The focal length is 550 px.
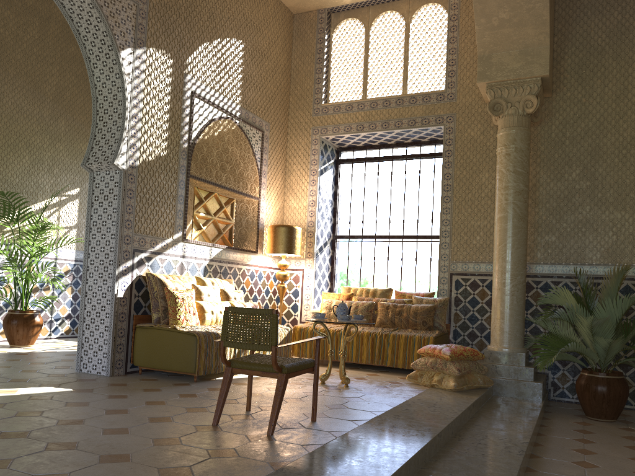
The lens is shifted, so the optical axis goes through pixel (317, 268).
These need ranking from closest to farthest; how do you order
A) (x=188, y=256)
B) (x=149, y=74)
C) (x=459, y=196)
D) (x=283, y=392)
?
(x=283, y=392), (x=149, y=74), (x=188, y=256), (x=459, y=196)

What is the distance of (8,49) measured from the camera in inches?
471

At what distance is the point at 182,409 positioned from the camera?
6.19 metres

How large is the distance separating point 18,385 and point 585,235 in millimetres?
9488

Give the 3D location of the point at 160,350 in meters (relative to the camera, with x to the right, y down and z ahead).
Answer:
(-2.34, 1.22, 8.20)

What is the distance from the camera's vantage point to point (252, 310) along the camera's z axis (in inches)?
215

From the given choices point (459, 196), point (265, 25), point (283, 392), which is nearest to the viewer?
point (283, 392)

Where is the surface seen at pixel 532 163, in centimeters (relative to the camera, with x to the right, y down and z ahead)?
(411, -202, 1051)

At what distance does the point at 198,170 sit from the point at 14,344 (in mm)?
5343

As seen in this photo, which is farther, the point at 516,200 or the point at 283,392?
the point at 516,200

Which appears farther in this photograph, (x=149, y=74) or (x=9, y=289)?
(x=9, y=289)

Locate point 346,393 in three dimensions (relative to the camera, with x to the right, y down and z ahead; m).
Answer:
(0.42, 1.76, 7.76)

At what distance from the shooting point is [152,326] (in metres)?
8.32

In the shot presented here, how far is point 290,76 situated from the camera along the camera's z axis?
12.9m

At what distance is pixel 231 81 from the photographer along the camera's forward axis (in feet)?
35.4

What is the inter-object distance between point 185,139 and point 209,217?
5.56 ft

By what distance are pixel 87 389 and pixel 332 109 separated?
26.7 ft

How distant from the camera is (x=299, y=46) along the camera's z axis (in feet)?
42.4

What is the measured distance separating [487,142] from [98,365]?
8.20m

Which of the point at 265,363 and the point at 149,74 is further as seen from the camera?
the point at 149,74

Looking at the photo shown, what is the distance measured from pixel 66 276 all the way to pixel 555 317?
11.0 metres

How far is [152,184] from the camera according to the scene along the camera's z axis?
888 cm

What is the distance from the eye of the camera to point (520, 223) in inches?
383
